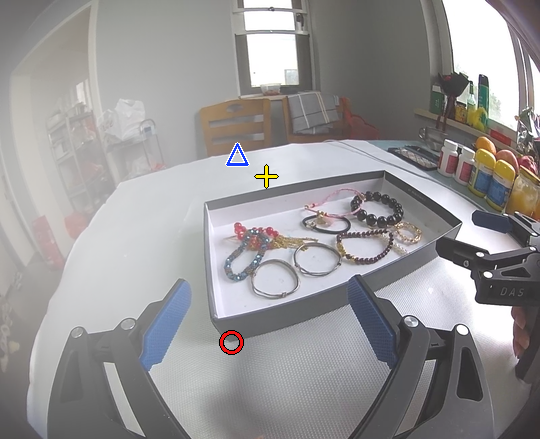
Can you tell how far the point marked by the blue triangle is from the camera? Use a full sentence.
Relative to the camera, the point marked by the blue triangle sits at a depth of 55.5 centimeters.
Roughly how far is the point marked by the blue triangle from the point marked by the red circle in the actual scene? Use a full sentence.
Between the point marked by the blue triangle and the point marked by the red circle, the distance is 50.4 centimeters.
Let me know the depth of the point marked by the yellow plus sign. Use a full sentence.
The depth of the point marked by the yellow plus sign is 41.2 centimeters.
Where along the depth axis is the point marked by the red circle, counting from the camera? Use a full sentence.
The depth of the point marked by the red circle is 14.8 centimeters.
